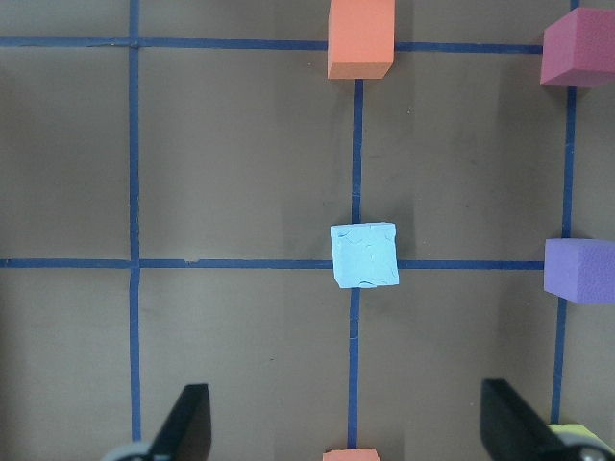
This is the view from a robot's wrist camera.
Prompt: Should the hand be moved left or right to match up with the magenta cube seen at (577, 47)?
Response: Right.

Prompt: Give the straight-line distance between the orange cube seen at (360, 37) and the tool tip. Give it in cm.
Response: 35.9 centimeters.

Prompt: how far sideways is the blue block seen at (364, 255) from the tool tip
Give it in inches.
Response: Right 1.6 inches.

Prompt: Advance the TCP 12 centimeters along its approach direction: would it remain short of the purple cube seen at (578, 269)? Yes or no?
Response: Yes.

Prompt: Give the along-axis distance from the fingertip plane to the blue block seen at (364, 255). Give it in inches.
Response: 11.0 inches.

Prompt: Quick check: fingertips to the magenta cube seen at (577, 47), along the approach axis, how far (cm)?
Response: 29.3 centimeters.

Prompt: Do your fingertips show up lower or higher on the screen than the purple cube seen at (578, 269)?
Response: Lower.

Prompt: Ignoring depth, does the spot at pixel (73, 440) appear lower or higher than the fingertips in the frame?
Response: Lower.

